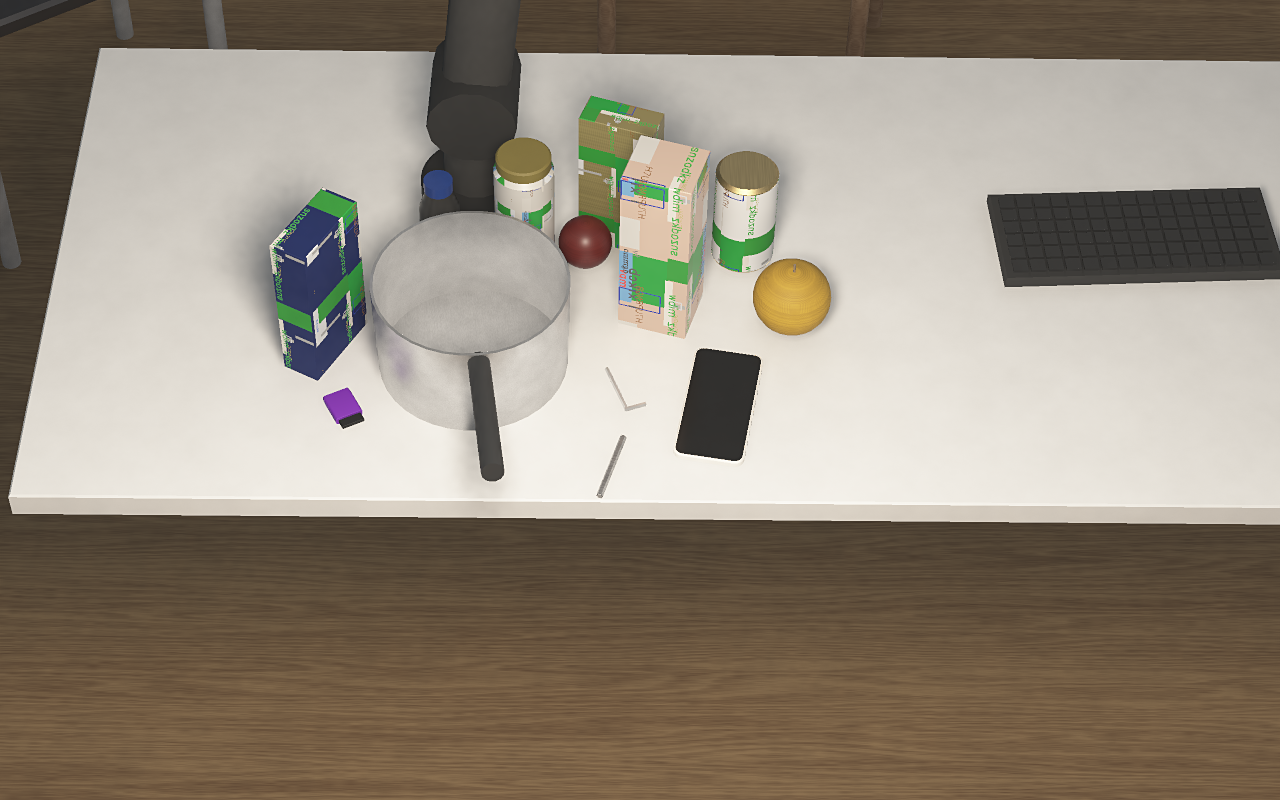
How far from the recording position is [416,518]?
11.720ft

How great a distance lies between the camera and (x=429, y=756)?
3314 millimetres

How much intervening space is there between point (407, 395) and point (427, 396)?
3.0 centimetres

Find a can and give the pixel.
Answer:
(744,211)

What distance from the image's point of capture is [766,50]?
166.83 inches

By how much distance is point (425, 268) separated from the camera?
8.691 feet

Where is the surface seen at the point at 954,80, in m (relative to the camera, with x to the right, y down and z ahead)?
(0.360, -0.366, 2.932)

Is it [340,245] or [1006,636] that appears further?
[1006,636]

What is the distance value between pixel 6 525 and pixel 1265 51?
7.147 feet

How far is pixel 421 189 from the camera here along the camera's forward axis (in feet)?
9.08

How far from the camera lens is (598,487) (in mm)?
2526

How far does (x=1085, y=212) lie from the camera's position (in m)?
2.77

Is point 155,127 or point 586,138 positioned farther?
point 155,127

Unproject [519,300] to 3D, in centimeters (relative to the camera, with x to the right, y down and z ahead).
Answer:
(-12.6, -10.4, 268.5)

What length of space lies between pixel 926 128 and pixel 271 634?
116.7cm

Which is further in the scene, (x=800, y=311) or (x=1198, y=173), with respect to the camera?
(x=1198, y=173)

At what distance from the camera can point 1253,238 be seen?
2.75 metres

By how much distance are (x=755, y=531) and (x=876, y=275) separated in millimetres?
905
